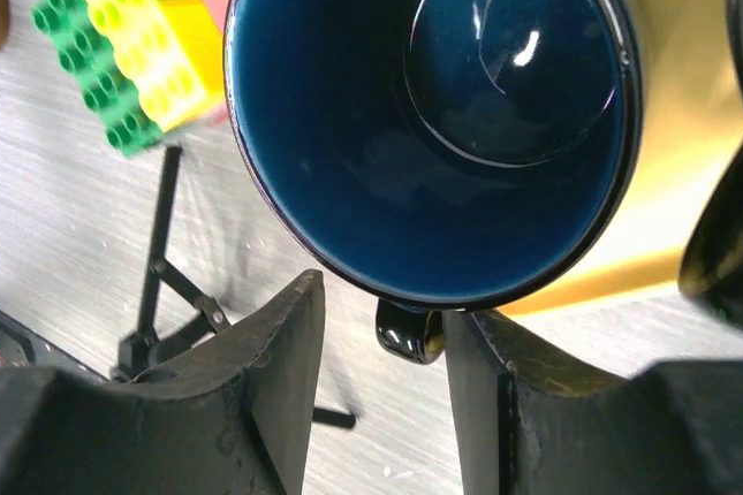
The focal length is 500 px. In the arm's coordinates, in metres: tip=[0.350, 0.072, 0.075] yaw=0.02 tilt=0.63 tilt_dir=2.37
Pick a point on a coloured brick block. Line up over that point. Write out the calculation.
Coloured brick block: pixel (60, 14)
Spot straight below the gripper: (458, 207)
Error right in the image ~ -0.135 m
Error up in the image ~ 0.074 m
Image right, in the arm's axes = (cos(yaw), sin(yaw)) = (cos(0.02), sin(0.02)) = (1.000, 0.020)
Image up, in the arm's axes = (-sin(yaw), cos(yaw)) = (-0.020, 1.000)
Move = error right * image right + error up * image up = -0.135 * (1.000, 0.020) + 0.074 * (-0.020, 1.000) = (-0.136, 0.071) m
New position = tip + move = (0.350, 0.072) + (-0.136, 0.071) = (0.214, 0.143) m
Distance to move = sqrt((-0.136)**2 + 0.071**2) = 0.153 m
Lined up already (within 0.02 m)? 0.153 >= 0.02, so no
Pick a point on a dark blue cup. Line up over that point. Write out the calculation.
Dark blue cup: pixel (432, 68)
Spot straight below the gripper: (458, 207)
Error right in the image ~ -0.002 m
Error up in the image ~ 0.057 m
Image right, in the arm's axes = (cos(yaw), sin(yaw)) = (cos(0.02), sin(0.02)) = (1.000, 0.020)
Image up, in the arm's axes = (-sin(yaw), cos(yaw)) = (-0.020, 1.000)
Move = error right * image right + error up * image up = -0.002 * (1.000, 0.020) + 0.057 * (-0.020, 1.000) = (-0.003, 0.057) m
New position = tip + move = (0.350, 0.072) + (-0.003, 0.057) = (0.347, 0.129) m
Distance to move = sqrt((-0.003)**2 + 0.057**2) = 0.057 m
Lined up already (within 0.02 m)? 0.057 >= 0.02, so no
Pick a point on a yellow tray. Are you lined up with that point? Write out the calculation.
Yellow tray: pixel (697, 117)
Spot straight below the gripper: (458, 207)
Error right in the image ~ 0.075 m
Error up in the image ~ 0.046 m
Image right, in the arm's axes = (cos(yaw), sin(yaw)) = (cos(0.02), sin(0.02)) = (1.000, 0.020)
Image up, in the arm's axes = (-sin(yaw), cos(yaw)) = (-0.020, 1.000)
Move = error right * image right + error up * image up = 0.075 * (1.000, 0.020) + 0.046 * (-0.020, 1.000) = (0.074, 0.048) m
New position = tip + move = (0.350, 0.072) + (0.074, 0.048) = (0.424, 0.120) m
Distance to move = sqrt(0.074**2 + 0.048**2) = 0.088 m
Lined up (within 0.02 m)? 0.088 >= 0.02, so no
